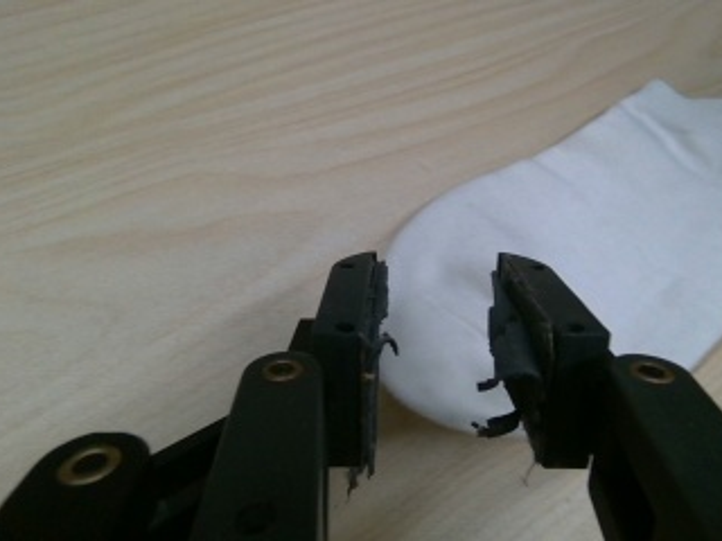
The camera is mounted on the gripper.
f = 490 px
Operator: The flat white cotton ankle sock at (614, 246): more than 8.3 cm from the lens or not?
Robot: Yes.
Operator: Camera-to-spot at (186, 100) range? No need to be exact.
Robot: ~15 cm.
Operator: Farther one, the spot at (535, 165) or the spot at (183, 217)?
Robot: The spot at (535, 165).
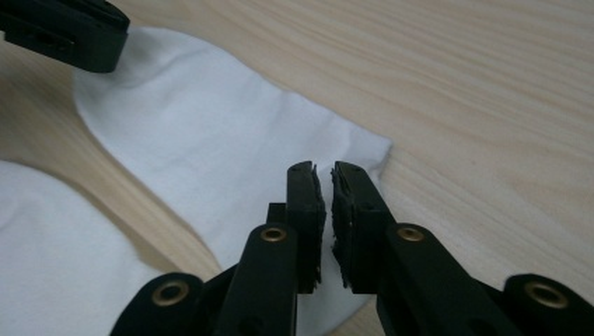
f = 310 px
Operator: The sock at (203, 140): more than 10 cm from the lens or not?
Robot: Yes.
Operator: Camera-to-spot at (156, 111) range? No need to be exact.
Robot: ~16 cm.
Operator: Farther one, the spot at (105, 230) or the spot at (376, 81)?
Robot: The spot at (376, 81).
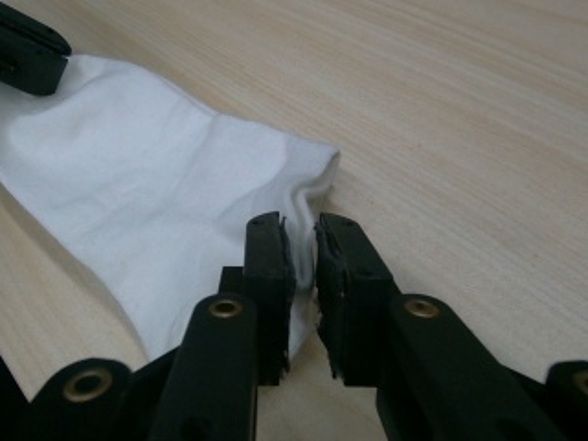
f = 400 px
Operator: The sock at (151, 212): more than 6.8 cm from the lens or not?
Robot: Yes.
Operator: Camera-to-spot at (473, 21) range? No need to be exact.
Robot: ~18 cm.
Operator: Farther one, the spot at (236, 125) or the spot at (394, 407)?
Robot: The spot at (236, 125).
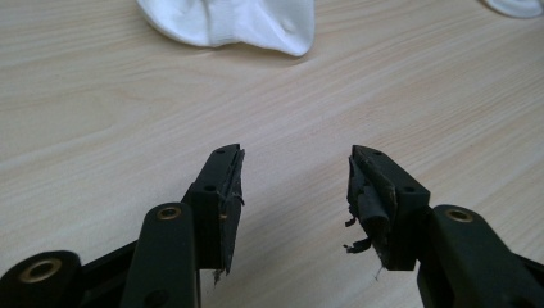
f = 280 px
Operator: The crumpled white sock at (231, 22): more than 20 cm from the lens or not?
Robot: No.
Operator: Camera-to-spot at (282, 239) range? No need to be exact.
Robot: ~12 cm.
Operator: Farther one, the spot at (213, 293) or the spot at (25, 44)?
Robot: The spot at (25, 44).
